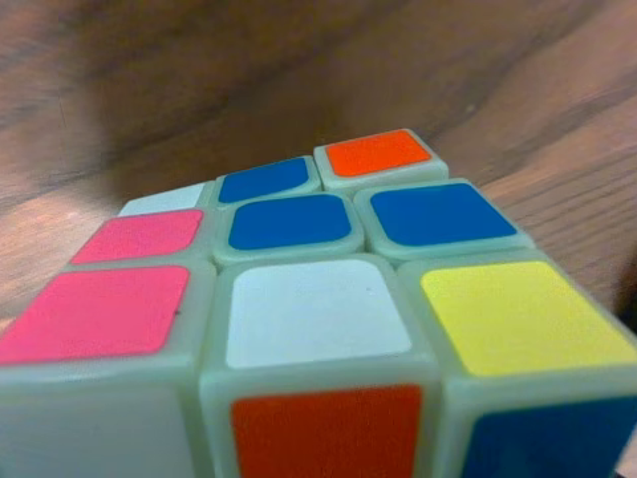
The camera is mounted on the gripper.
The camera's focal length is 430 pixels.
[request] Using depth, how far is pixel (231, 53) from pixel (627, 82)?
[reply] Approximately 9.8 centimeters
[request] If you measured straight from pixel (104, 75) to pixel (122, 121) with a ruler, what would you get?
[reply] Approximately 1.0 centimeters
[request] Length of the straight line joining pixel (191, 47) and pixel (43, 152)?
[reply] Approximately 4.3 centimeters
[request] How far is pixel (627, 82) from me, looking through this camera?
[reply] Approximately 10.9 centimeters
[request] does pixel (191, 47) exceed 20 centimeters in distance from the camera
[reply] No
